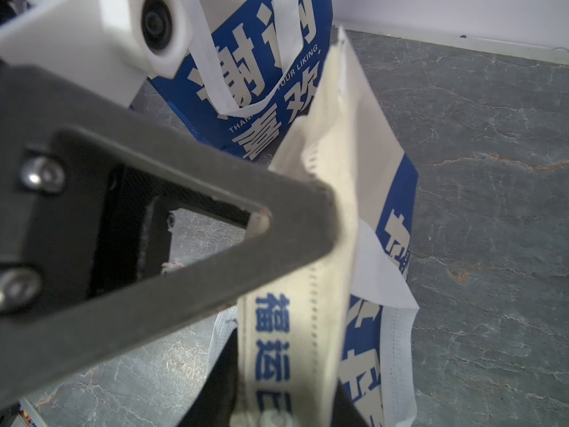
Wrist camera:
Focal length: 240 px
Q1. What depth would a depth sensor at the camera report for the spot at (259, 136)?
1. 0.61 metres
2. 0.31 metres
A1. 2

Q2. does the camera sit more than 0.7 metres from the spot at (176, 352)
1. No
2. Yes
A2. 1

Q3. How far would I have to move to get from the spot at (553, 205) to the spot at (425, 159) in a straight line?
1. 0.20 metres
2. 0.10 metres
3. 0.14 metres
4. 0.07 metres
A3. 3

Q4. Which is the far one, the spot at (496, 259) or the spot at (418, 93)?
1. the spot at (418, 93)
2. the spot at (496, 259)
A4. 1

